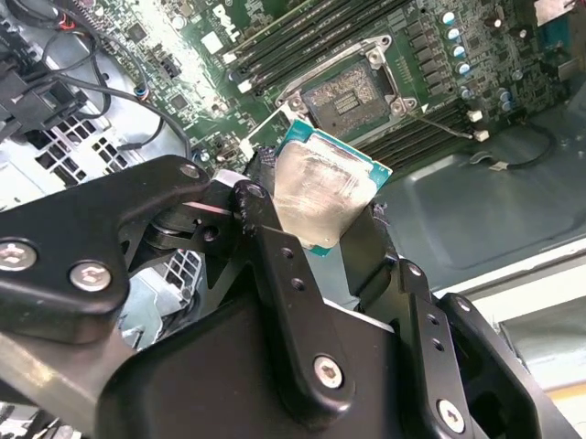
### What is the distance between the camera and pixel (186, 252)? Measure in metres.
It's about 0.372 metres away.

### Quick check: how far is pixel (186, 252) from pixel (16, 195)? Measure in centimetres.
It's about 15.2 centimetres.

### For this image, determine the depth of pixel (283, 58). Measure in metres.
Around 0.283 metres.

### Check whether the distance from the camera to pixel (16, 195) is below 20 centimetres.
no

